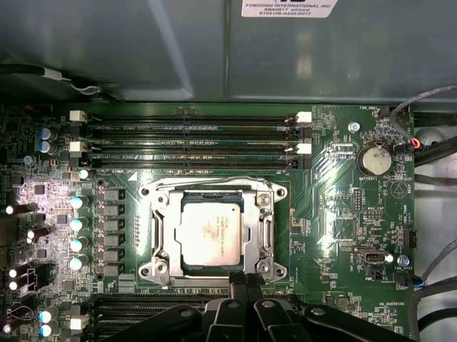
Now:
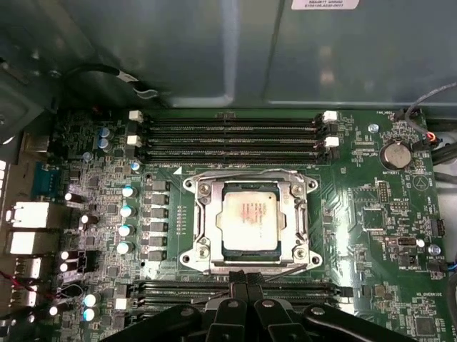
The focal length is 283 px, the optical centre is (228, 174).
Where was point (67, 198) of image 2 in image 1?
[9, 212]
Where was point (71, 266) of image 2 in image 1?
[21, 282]
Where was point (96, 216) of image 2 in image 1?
[45, 228]
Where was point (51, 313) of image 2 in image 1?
[5, 331]
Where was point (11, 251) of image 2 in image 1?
out of view
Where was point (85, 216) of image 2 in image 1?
[31, 232]
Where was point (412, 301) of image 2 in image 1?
[374, 310]
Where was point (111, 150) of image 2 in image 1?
[56, 153]
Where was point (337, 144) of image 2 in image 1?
[309, 151]
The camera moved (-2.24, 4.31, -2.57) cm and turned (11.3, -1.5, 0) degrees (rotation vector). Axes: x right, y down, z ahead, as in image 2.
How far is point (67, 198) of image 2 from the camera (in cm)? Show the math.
Same point in image 1: (9, 212)
Lens distortion: small
Corrected for the turn = (9, 212) rotated by (-11.3, 1.5, 0) degrees = (11, 270)
Shift in y = 270 - 198 = 72 px
Pixels from centre = 270 - 174 = 96 px
Depth = (focal length * move down - pixels from centre * move ahead) / shift = (283 * 4.31 - 96 * (-2.57)) / 72 = (1219.73 - (-246.72)) / 72 = 1466.45 / 72 = 20.4 cm
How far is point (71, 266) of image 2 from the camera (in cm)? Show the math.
Same point in image 1: (21, 282)
Lens distortion: small
Corrected for the turn = (21, 282) rotated by (-11.3, 1.5, 0) degrees = (12, 349)
Shift in y = 349 - 266 = 83 px
Pixels from centre = 349 - 174 = 175 px
Depth = (focal length * move down - pixels from centre * move ahead) / shift = (283 * 4.31 - 175 * (-2.57)) / 83 = (1219.73 - (-449.75)) / 83 = 1669.48 / 83 = 20.1 cm
